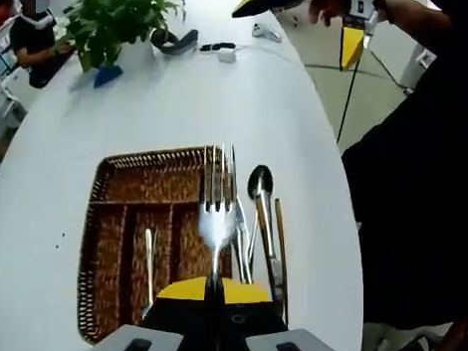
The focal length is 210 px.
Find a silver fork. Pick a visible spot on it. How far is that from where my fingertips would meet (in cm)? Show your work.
Where the fingertips would meet: at (211, 256), depth ≈ 12.4 cm
Silver fork: at (218, 189), depth ≈ 13.8 cm
Forward = object depth - fingertip depth = 13.8 - 12.4 = 1.4 cm
Right of the fingertips ≈ 0.5 cm
Down from the fingertips ≈ -4.1 cm
Straight-line distance = √(forward² + right² + down²) = √(1.4² + 0.5² + (-4.1)²) = 4.4 cm
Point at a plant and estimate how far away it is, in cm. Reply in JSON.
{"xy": [117, 18], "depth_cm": 39.4}
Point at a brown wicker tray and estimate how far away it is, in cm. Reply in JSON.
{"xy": [149, 189], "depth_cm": 38.8}
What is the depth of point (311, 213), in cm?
33.5
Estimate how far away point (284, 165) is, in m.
0.38
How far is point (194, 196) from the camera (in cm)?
37.2
